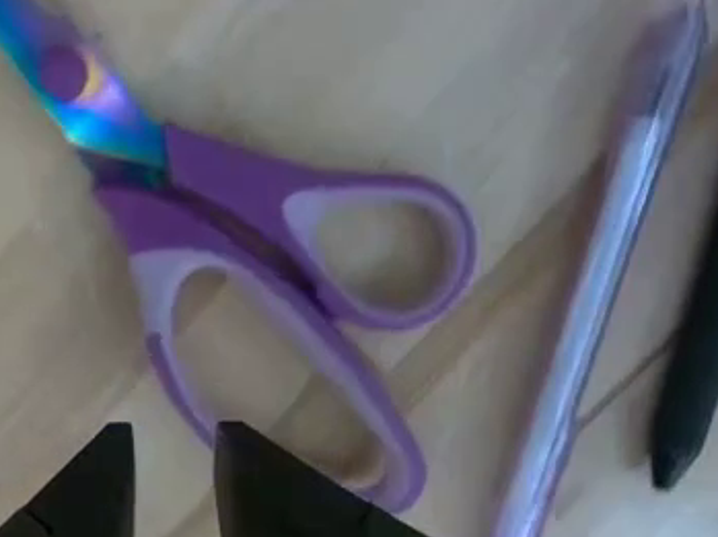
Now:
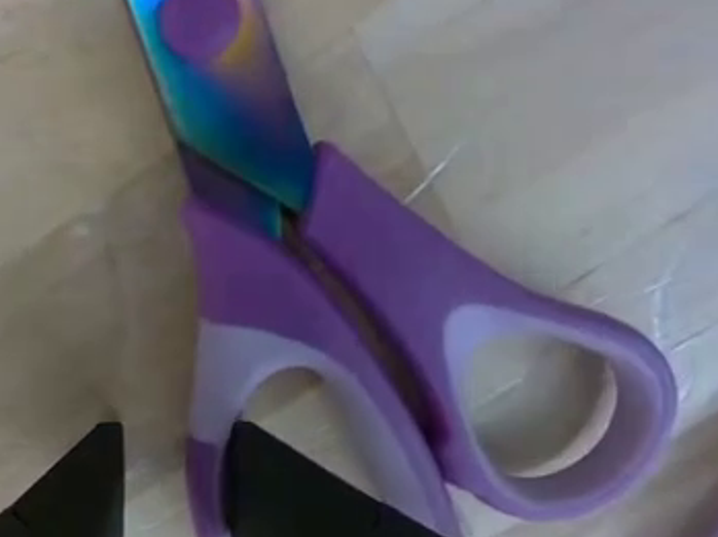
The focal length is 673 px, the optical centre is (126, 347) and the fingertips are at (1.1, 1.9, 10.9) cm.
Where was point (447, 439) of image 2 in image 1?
[316, 287]
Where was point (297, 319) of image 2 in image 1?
[184, 236]
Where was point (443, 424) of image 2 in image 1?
[310, 278]
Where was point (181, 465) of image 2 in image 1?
[150, 363]
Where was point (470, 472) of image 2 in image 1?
[339, 305]
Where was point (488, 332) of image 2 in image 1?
[321, 209]
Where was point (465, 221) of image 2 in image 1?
[286, 143]
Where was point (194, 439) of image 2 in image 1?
[149, 335]
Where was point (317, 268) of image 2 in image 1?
[190, 201]
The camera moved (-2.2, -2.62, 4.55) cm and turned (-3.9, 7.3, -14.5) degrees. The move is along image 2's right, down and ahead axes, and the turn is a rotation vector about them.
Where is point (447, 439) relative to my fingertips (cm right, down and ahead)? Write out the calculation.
Same point in image 1: (316, 287)
Lens distortion: small
With the camera's turn undone = (316, 287) rotated by (3.9, -7.3, 14.5) degrees = (242, 281)
Disparity in x = 242 - 447 = -205 px
Pixels from centre = 242 - 126 = 116 px
Depth = (focal length * move right - pixels from centre * move ahead) / disparity = (673 * (-2.2) - 116 * 4.55) / (-205) = (-1480.6 - 527.8) / (-205) = -2008.4 / (-205) = 9.8 cm
Right of the camera = (x - centre x) * depth / focal length = (447 - 126) * 9.8 / 673 = 4.7 cm
Down from the camera = (y - centre y) * depth / focal length = (439 - 347) * 9.8 / 673 = 1.3 cm
From the fingertips = (right, down, depth) - fingertips = (4.7, 1.3, 9.8) - (1.1, 1.9, 10.9) = (3.6, -0.6, -1.1) cm
Between the fingers? maybe
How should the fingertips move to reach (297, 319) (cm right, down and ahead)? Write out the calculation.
Same point in image 1: (184, 236)
Lens distortion: small
With the camera's turn undone = (184, 236) rotated by (3.9, -7.3, 14.5) degrees = (131, 197)
Disparity in x = 131 - 297 = -166 px
Pixels from centre = 131 - 126 = 5 px
Depth = (focal length * move right - pixels from centre * move ahead) / disparity = (673 * (-2.2) - 5 * 4.55) / (-166) = (-1480.6 - 22.75) / (-166) = -1503.35 / (-166) = 9.1 cm
Right of the camera = (x - centre x) * depth / focal length = (297 - 126) * 9.1 / 673 = 2.3 cm
Down from the camera = (y - centre y) * depth / focal length = (319 - 347) * 9.1 / 673 = -0.4 cm
From the fingertips = (right, down, depth) - fingertips = (2.3, -0.4, 9.1) - (1.1, 1.9, 10.9) = (1.2, -2.3, -1.8) cm
Between the fingers? no
